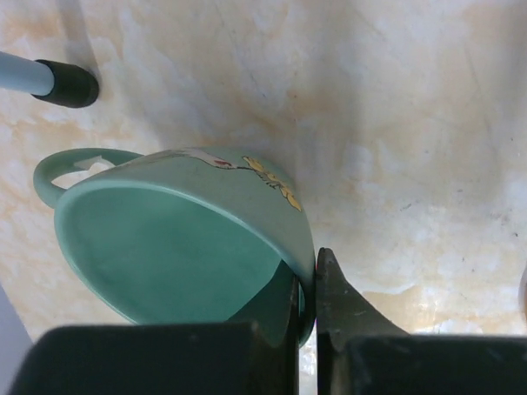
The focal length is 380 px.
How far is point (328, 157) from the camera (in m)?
0.161
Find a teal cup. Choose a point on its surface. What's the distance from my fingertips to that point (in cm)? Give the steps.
Where the fingertips would meet: pixel (310, 257), depth ~ 14.9 cm
Teal cup: pixel (183, 225), depth ~ 15.8 cm
Forward = object depth - fingertip depth = 15.8 - 14.9 = 0.9 cm
Right of the fingertips ~ -5.4 cm
Down from the fingertips ~ -1.2 cm
Straight-line distance = sqrt(forward**2 + right**2 + down**2) = sqrt(0.9**2 + (-5.4)**2 + (-1.2)**2) = 5.6 cm
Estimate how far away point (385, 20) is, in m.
0.129
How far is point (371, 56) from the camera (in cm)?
13.6
